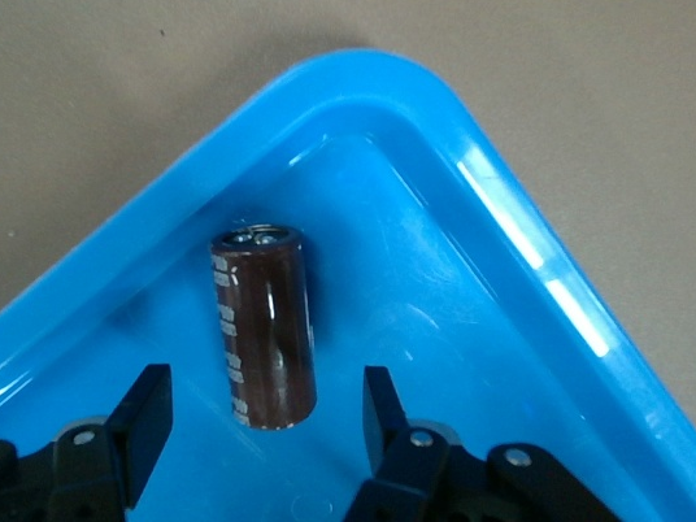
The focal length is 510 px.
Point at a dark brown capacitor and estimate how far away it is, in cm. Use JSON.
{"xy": [262, 329], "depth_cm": 15.2}
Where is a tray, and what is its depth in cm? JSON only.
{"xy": [357, 73], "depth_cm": 13.2}
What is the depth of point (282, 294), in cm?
15.2
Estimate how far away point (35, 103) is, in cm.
16.8
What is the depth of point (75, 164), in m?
0.173
